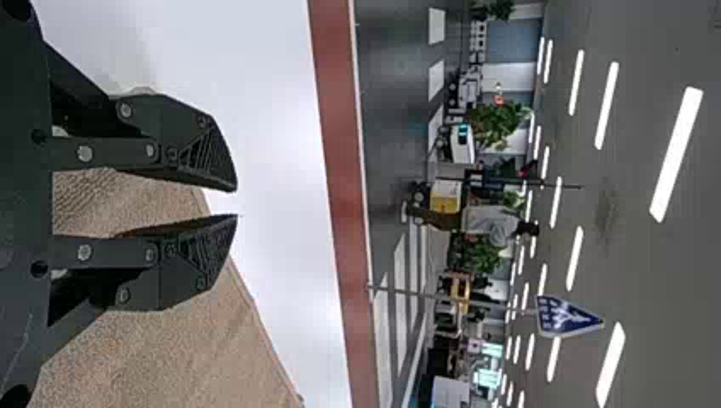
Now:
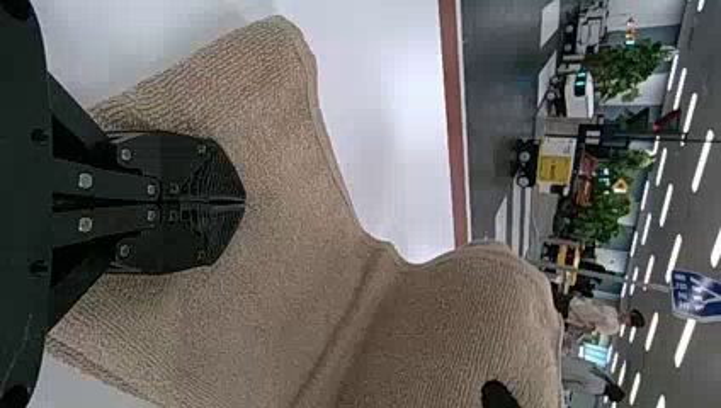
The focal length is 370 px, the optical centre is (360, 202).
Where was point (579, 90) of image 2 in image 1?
[462, 140]
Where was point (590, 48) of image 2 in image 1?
[470, 104]
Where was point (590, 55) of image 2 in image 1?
[470, 110]
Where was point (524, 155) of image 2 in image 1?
[418, 196]
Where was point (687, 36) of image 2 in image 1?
[539, 101]
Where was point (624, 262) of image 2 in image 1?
[507, 290]
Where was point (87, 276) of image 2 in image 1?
on the gripper
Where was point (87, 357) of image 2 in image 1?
out of view
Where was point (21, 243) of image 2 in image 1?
on the gripper
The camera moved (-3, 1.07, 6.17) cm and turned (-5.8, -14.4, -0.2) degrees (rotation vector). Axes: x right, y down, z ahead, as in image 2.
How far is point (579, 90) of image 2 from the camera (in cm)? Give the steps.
In image 1: (462, 140)
Lens distortion: small
Corrected for the turn = (462, 140) rotated by (5.8, 14.4, 0.2) degrees = (576, 92)
Shift in x = 576 − 579 = -3 px, too small to triangulate
Depth ≈ 650.0 cm
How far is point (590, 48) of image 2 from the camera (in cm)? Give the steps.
In image 1: (470, 104)
Lens distortion: small
Corrected for the turn = (470, 104) rotated by (5.8, 14.4, 0.2) degrees = (589, 48)
Shift in x = 589 − 590 = -1 px, too small to triangulate
Depth ≈ 693.2 cm
